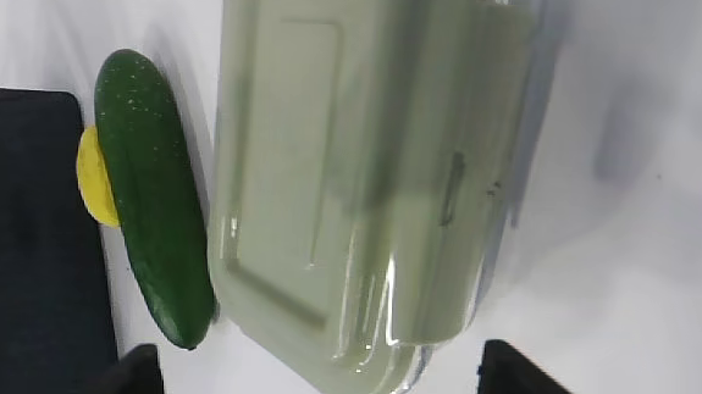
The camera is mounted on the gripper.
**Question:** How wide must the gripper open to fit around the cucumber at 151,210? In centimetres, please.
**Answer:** Maybe 4.3 centimetres.

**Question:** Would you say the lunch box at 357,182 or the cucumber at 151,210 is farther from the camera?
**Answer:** It would be the cucumber.

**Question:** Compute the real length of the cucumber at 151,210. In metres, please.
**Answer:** That's around 0.173 metres.

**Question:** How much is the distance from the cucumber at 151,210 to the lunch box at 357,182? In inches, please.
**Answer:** Around 7.5 inches.

